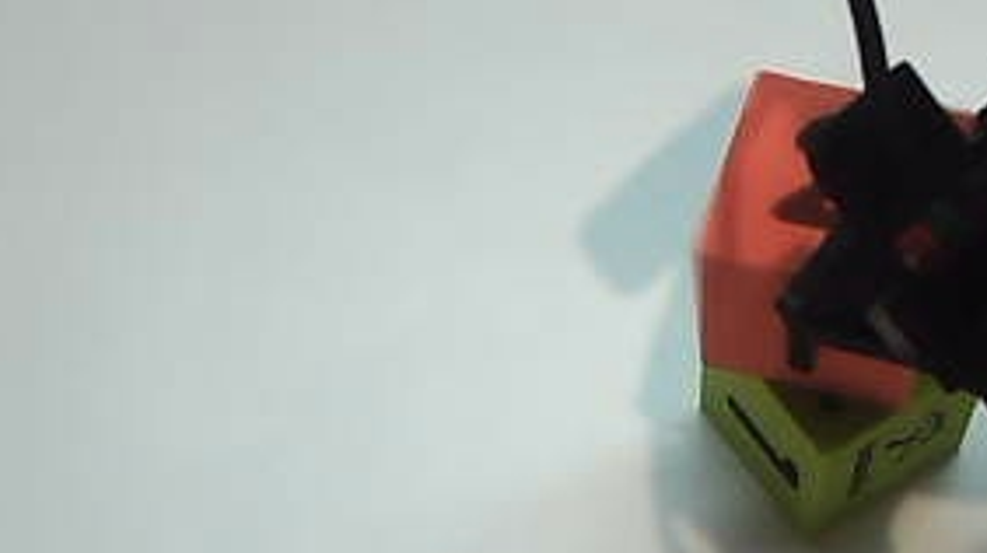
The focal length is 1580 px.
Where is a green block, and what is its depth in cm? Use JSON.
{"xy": [824, 453], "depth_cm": 37.5}
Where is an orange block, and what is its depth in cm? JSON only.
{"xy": [771, 222], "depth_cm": 34.4}
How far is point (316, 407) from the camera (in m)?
0.442
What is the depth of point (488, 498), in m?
0.426
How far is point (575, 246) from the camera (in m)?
0.465
